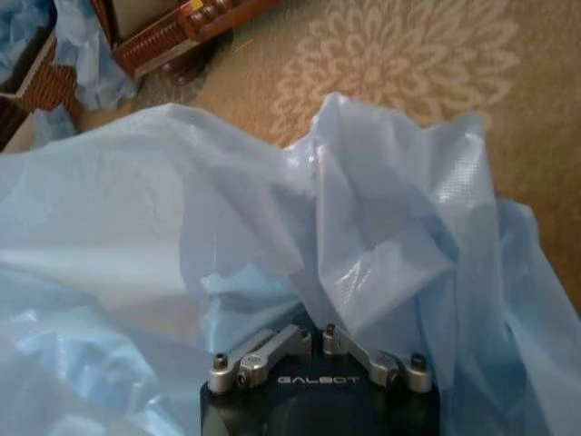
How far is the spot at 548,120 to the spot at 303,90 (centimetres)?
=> 41.8 cm
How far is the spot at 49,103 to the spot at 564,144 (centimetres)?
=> 146.6 cm
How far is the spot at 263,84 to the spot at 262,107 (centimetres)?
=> 5.7 cm
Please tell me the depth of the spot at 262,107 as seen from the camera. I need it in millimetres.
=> 683 mm
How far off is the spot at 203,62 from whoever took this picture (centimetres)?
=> 85.8 cm
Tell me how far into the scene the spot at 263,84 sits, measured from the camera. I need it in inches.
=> 27.9 in
